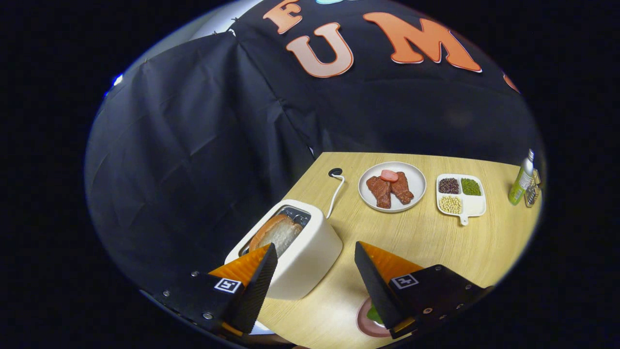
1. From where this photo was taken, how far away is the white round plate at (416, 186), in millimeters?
around 405 millimeters
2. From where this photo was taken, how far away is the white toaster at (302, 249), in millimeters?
around 218 millimeters
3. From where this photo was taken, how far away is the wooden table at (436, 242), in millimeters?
around 261 millimeters
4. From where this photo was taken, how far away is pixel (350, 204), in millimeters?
around 471 millimeters
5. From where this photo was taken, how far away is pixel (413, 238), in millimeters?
around 302 millimeters
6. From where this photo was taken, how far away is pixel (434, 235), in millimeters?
around 277 millimeters
